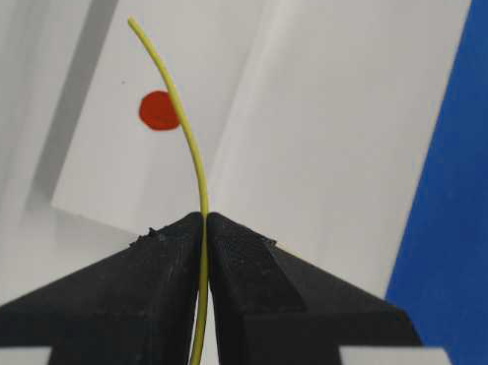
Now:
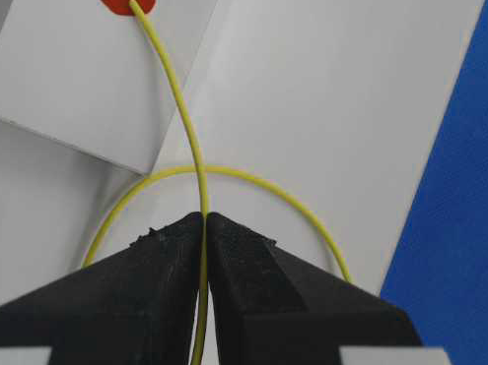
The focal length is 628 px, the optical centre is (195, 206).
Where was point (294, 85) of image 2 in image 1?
[295, 167]
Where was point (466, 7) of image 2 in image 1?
[433, 93]
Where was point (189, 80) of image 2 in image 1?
[212, 170]
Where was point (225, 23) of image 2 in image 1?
[237, 123]
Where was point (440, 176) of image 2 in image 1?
[421, 230]
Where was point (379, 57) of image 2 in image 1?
[363, 140]
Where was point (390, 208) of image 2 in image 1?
[381, 259]
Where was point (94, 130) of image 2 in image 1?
[141, 218]
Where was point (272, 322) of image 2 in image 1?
on the gripper
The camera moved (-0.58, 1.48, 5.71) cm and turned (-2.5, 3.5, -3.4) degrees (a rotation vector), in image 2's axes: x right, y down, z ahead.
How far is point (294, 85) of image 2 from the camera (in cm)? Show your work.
In image 1: (295, 167)
Lens distortion: small
Corrected for the turn = (295, 167) rotated by (2.5, -3.5, 3.4) degrees = (259, 145)
Shift in y = 145 - 85 = 60 px
Pixels from centre = 145 - 206 = -61 px
Depth = (focal length * move down - pixels from centre * move ahead) / shift = (628 * 1.48 - (-61) * 5.71) / 60 = (929.44 - (-348.31)) / 60 = 1277.75 / 60 = 21.3 cm
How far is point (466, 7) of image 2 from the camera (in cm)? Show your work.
In image 1: (433, 93)
Lens distortion: small
Corrected for the turn = (433, 93) rotated by (2.5, -3.5, 3.4) degrees = (399, 80)
Shift in y = 80 - 7 = 73 px
Pixels from centre = 80 - 206 = -126 px
Depth = (focal length * move down - pixels from centre * move ahead) / shift = (628 * 1.48 - (-126) * 5.71) / 73 = (929.44 - (-719.46)) / 73 = 1648.9 / 73 = 22.6 cm
